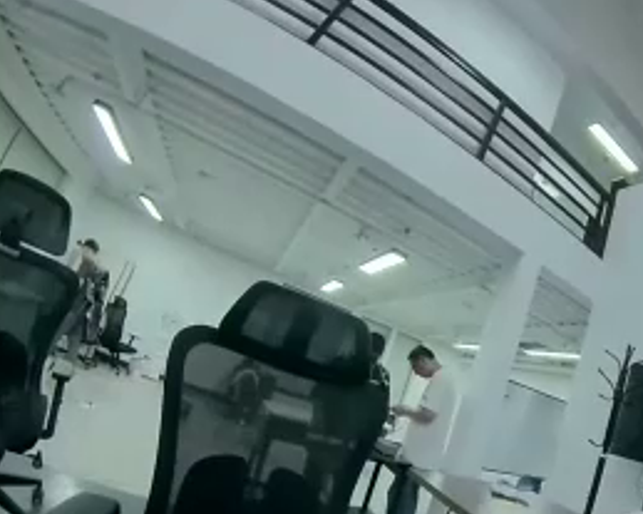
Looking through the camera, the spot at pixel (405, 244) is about 4.18 metres away.
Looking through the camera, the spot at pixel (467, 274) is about 4.04 metres away.
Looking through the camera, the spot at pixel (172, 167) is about 4.86 metres away.
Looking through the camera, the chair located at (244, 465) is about 0.77 metres away.
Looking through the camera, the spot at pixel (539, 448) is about 2.85 metres away.
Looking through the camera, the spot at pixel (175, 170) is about 4.89 metres away.
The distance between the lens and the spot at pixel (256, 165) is 3.89 metres.
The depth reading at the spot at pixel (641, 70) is 3.52 metres.
